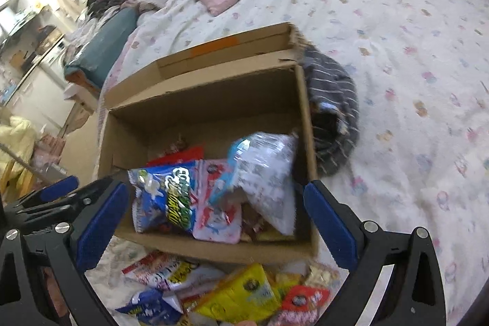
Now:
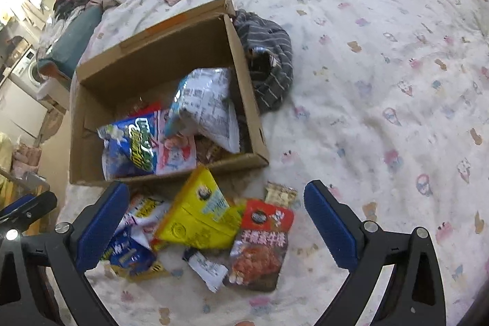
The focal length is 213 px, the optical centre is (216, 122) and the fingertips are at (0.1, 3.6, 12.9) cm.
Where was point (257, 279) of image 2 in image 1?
out of view
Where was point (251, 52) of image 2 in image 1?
[315, 106]
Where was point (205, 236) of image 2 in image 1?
[243, 317]
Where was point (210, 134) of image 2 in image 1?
[264, 215]
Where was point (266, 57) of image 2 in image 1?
[332, 118]
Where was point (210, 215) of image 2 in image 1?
[253, 302]
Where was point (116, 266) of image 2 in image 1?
[145, 323]
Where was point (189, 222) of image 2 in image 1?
[230, 306]
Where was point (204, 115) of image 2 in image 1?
[262, 196]
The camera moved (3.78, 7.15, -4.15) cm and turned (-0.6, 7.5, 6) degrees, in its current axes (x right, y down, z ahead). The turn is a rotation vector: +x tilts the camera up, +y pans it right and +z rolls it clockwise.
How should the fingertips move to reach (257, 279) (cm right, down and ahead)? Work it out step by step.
Same point in image 1: out of view, so can't triangulate
Estimated depth ≈ 17.1 cm
Right of the camera ≈ 4.2 cm
Down from the camera ≈ 16.0 cm
From the fingertips = (right, down, depth) − fingertips = (4.2, 16.0, 17.1) − (0.1, 3.6, 12.9) = (4.1, 12.4, 4.2) cm
Between the fingers? no
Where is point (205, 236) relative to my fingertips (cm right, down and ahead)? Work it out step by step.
Same point in image 1: (243, 317)
Lens distortion: too large to triangulate
Estimated depth ≈ 18.4 cm
Right of the camera ≈ -1.1 cm
Down from the camera ≈ 11.0 cm
From the fingertips = (right, down, depth) − fingertips = (-1.1, 11.0, 18.4) − (0.1, 3.6, 12.9) = (-1.2, 7.4, 5.5) cm
Between the fingers? no
